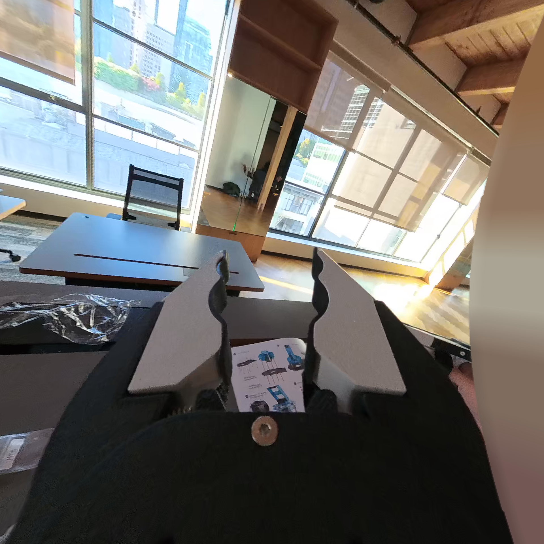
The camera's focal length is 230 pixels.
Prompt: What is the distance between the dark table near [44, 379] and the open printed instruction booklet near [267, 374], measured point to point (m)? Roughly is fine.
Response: I'd say 0.33 m.

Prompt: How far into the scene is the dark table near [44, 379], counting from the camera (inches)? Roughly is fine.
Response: It's about 12 in away.

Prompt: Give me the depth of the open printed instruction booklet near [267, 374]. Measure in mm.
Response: 436 mm.

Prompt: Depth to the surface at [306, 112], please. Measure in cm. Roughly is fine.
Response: About 261 cm.

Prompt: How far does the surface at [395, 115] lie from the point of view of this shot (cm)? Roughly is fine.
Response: Around 361 cm.

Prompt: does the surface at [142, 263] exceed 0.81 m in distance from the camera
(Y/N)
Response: Y

